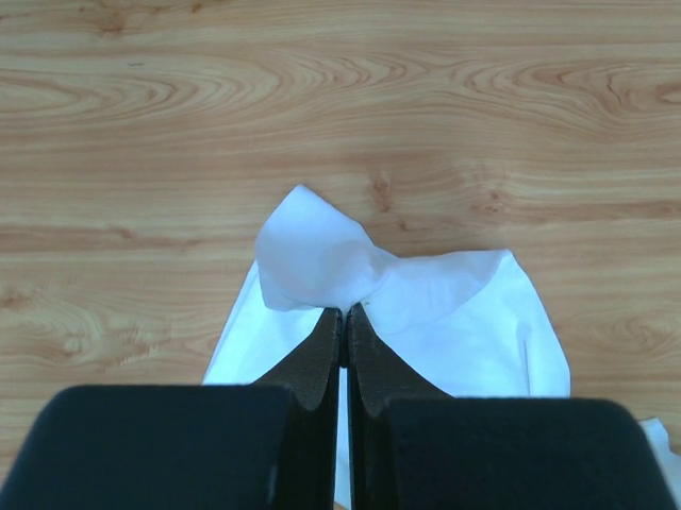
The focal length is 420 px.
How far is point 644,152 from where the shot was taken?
33.3 cm

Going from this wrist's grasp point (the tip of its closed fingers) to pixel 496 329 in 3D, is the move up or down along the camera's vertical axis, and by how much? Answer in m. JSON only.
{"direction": "down", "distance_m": 0.036}

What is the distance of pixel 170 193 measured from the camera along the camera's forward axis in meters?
0.333

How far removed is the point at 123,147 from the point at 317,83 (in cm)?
16.4

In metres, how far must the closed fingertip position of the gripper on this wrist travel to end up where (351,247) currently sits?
0.174

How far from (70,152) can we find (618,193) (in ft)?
1.460

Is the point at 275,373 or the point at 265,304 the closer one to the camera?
the point at 275,373

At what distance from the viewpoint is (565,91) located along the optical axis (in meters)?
0.332

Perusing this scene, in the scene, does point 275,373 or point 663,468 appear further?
point 663,468

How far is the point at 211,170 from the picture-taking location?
33.2 cm

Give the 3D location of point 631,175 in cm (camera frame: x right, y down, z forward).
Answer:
(23.0, -6.7, 33.3)

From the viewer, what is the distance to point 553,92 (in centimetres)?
33.2

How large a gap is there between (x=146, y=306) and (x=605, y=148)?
0.394 metres

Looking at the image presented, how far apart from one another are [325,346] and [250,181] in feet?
0.843

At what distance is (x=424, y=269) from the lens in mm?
319

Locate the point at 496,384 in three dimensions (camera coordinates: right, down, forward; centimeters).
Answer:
(11.7, 10.0, 32.6)

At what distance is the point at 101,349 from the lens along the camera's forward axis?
33.5cm

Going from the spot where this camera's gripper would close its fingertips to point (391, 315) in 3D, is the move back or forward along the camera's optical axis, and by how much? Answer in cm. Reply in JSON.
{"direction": "forward", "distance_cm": 16.8}

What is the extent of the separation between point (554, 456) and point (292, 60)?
13.87 inches

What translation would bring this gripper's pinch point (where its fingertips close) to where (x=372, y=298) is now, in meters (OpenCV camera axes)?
(0.020, 0.010, 0.164)

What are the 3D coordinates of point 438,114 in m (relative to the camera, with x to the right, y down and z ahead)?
(0.073, -0.116, 0.332)

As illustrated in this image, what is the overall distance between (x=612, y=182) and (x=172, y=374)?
39.0 cm

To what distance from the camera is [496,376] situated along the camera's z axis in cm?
32.6

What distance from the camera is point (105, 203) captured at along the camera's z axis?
1.092ft
